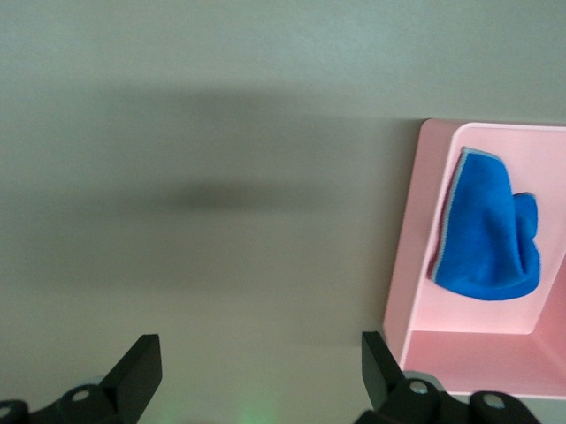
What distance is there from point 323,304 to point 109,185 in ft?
1.057

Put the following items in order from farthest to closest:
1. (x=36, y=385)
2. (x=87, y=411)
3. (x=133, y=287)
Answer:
1. (x=36, y=385)
2. (x=133, y=287)
3. (x=87, y=411)

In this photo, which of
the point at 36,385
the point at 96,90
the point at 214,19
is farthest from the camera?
the point at 36,385

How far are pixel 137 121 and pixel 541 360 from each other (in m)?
0.596

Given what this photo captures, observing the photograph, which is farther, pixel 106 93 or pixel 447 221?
pixel 447 221

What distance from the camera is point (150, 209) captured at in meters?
0.429

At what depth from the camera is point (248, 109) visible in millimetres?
381

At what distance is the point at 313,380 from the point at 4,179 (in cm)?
51.3

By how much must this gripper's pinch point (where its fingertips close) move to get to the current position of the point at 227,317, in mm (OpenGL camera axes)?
(-73, -92, -332)

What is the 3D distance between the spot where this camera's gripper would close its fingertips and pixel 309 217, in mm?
277

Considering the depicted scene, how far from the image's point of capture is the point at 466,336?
49.2cm

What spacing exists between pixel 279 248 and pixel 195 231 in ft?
0.360

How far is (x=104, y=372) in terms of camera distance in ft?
1.773

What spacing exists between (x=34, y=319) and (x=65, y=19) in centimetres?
41.4

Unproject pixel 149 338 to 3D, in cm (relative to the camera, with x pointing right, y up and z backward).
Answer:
(-5.7, -5.2, -14.1)

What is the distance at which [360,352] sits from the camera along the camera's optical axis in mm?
520

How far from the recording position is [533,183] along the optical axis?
414 millimetres

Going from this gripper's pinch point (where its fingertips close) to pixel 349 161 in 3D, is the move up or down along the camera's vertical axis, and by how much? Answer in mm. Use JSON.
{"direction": "up", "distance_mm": 121}

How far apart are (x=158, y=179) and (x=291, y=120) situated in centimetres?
17.5

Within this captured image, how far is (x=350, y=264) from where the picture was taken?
45.9cm

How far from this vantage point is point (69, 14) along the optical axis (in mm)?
346

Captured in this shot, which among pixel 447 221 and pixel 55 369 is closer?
pixel 447 221

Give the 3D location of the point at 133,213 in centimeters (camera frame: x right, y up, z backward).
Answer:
(-19.1, 0.0, -43.1)

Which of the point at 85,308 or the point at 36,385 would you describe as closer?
the point at 85,308

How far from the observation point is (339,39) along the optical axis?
13.87 inches

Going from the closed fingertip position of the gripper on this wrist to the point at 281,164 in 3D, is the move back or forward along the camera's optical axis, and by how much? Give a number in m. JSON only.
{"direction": "forward", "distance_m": 0.242}

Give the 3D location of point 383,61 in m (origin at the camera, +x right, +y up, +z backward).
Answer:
(0.104, 0.161, -0.360)
